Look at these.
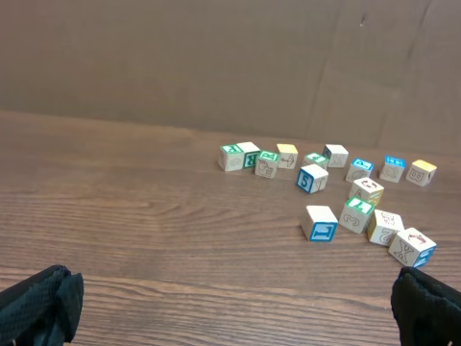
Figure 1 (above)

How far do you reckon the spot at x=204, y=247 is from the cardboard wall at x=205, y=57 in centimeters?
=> roughly 37.2cm
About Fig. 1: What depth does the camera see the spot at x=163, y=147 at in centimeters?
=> roughly 53.3cm
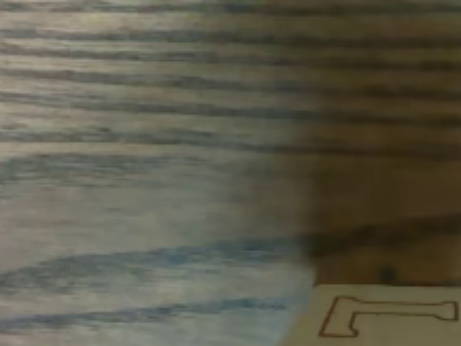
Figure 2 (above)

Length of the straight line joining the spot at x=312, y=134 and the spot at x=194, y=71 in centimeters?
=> roughly 2.3cm
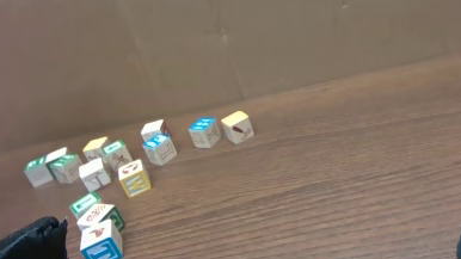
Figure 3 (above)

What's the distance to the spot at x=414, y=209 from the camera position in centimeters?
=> roughly 32.7cm
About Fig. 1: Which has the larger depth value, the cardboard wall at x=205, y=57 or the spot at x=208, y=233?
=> the cardboard wall at x=205, y=57
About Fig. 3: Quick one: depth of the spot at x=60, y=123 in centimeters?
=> roughly 78.2cm
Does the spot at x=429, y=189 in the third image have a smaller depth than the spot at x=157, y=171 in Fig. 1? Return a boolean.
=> true
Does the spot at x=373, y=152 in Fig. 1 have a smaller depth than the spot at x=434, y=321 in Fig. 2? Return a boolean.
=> false
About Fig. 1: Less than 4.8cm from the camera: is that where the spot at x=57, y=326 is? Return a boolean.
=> false
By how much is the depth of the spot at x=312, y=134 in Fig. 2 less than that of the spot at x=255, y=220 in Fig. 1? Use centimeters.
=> 27.5cm
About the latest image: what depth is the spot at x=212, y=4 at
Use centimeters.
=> roughly 58.8cm
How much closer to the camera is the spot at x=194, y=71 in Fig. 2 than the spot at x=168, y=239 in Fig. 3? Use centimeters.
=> 29.1cm
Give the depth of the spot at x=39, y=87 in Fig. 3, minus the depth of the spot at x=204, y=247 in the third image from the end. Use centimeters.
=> 40.7cm
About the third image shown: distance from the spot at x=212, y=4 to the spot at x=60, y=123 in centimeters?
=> roughly 39.6cm
